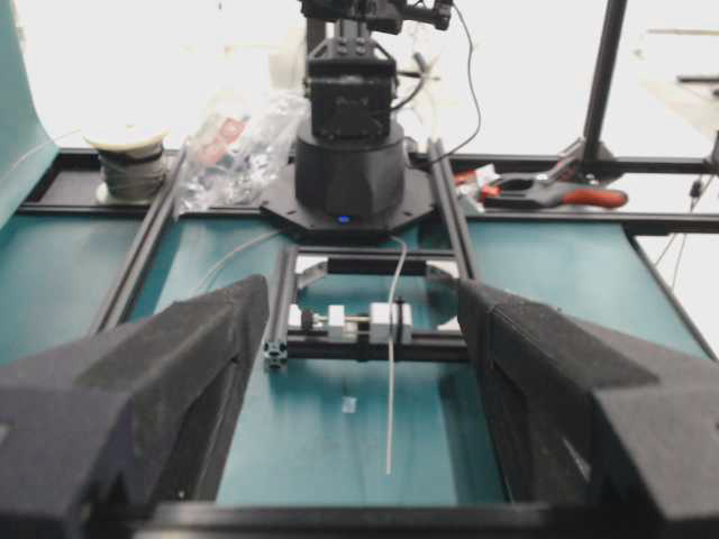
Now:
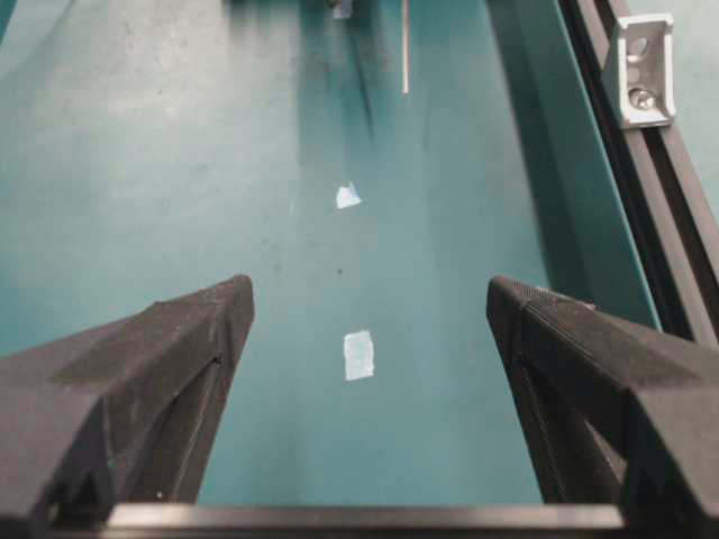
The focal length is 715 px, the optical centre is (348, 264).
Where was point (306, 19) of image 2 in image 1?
[324, 410]
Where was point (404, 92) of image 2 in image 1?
[386, 470]
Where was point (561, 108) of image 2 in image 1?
[486, 491]
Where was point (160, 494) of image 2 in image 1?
on the gripper
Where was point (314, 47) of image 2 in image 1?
[328, 431]
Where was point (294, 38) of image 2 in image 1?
[316, 423]
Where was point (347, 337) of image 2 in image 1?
out of view
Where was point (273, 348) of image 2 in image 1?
out of view
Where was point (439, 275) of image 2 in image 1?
out of view
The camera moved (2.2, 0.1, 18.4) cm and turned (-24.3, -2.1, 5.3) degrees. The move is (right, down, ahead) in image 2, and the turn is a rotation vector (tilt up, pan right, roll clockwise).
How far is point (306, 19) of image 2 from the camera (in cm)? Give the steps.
Match in image 1: (324, 410)
Lens distortion: small
Without the rotation = (324, 410) rotated by (24.3, 2.1, -5.3) degrees = (350, 103)
Shift in y = 103 - 19 = 84 px
Pixels from centre = 103 - 264 = -161 px
Depth = (focal length * move down - pixels from centre * move ahead) / shift = (715 * 0.1 - (-161) * 18.4) / 84 = (71.5 - (-2962.4)) / 84 = 3033.9 / 84 = 36.1 cm
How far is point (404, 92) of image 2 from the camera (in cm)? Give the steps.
Match in image 1: (386, 470)
Lens distortion: small
Without the rotation = (386, 470) rotated by (24.3, 2.1, -5.3) degrees = (416, 156)
Shift in y = 156 - 92 = 64 px
Pixels from centre = 156 - 264 = -108 px
Depth = (focal length * move down - pixels from centre * move ahead) / shift = (715 * 0.1 - (-108) * 18.4) / 64 = (71.5 - (-1987.2)) / 64 = 2058.7 / 64 = 32.2 cm
